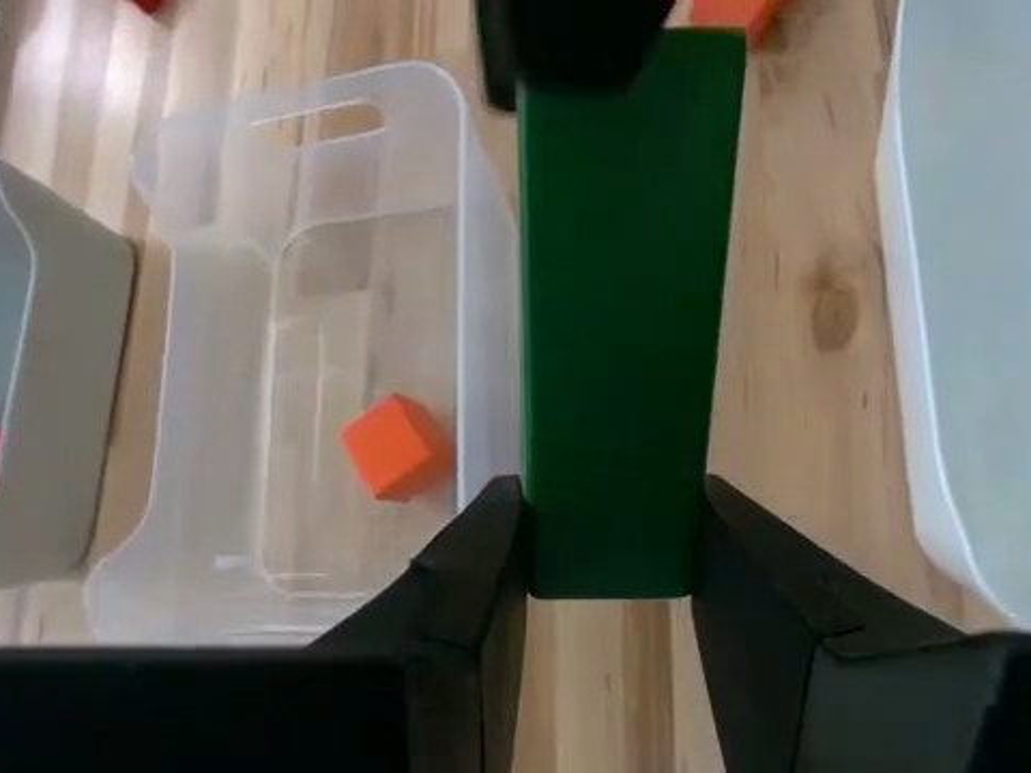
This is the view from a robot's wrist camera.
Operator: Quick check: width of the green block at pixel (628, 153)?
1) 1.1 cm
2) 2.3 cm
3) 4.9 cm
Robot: 2)
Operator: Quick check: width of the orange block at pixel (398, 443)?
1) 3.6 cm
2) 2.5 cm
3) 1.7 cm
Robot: 1)
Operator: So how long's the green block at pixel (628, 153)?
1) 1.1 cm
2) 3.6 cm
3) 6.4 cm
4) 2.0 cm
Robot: 3)
